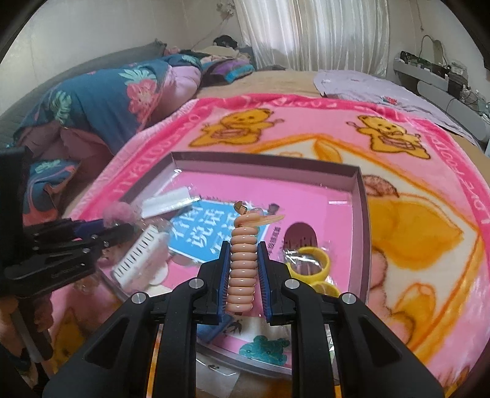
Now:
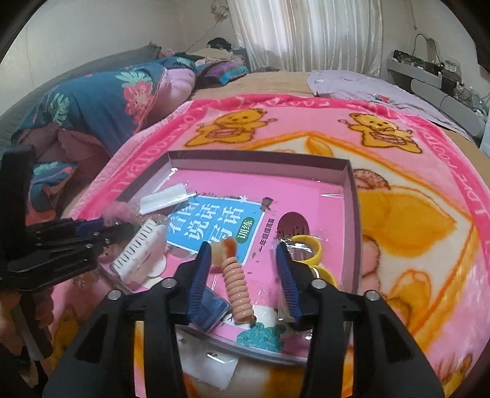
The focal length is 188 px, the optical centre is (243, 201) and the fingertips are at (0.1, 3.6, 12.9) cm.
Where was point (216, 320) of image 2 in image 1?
[220, 332]
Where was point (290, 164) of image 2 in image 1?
[297, 169]
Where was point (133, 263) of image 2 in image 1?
[134, 272]
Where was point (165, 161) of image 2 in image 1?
[168, 162]
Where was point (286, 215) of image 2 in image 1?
[294, 225]
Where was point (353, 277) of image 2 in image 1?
[360, 291]
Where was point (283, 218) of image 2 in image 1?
[290, 228]
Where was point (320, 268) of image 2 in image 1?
[327, 283]
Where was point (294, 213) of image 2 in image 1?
[302, 223]
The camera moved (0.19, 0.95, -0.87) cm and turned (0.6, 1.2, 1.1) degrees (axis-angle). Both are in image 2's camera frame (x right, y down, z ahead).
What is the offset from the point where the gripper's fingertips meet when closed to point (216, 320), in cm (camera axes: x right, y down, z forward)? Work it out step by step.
In image 1: (220, 332)
Lens distortion: too large to triangulate
Estimated depth ≈ 12.2 cm
Right of the camera ≈ -2.0 cm
Down from the camera ≈ 9.1 cm
From the fingertips = (right, down, depth) - fingertips = (-2.0, 9.1, 12.2) - (0.1, 3.6, 12.9) = (-2.1, 5.5, -0.7) cm
Would closing now pinch that exact spot? no
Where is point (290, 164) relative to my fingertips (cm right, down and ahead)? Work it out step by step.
In image 1: (297, 169)
Lens distortion: small
With the camera's turn undone = (297, 169) rotated by (-0.6, -1.2, -1.1) degrees = (292, 170)
Parallax in y = 170 - 164 = 6 px, too small to triangulate
Estimated depth ≈ 24.8 cm
Right of the camera ≈ 6.5 cm
Down from the camera ≈ -5.0 cm
From the fingertips = (right, down, depth) - fingertips = (6.5, -5.0, 24.8) - (0.1, 3.6, 12.9) = (6.4, -8.6, 11.9) cm
Would closing now pinch that exact spot? no
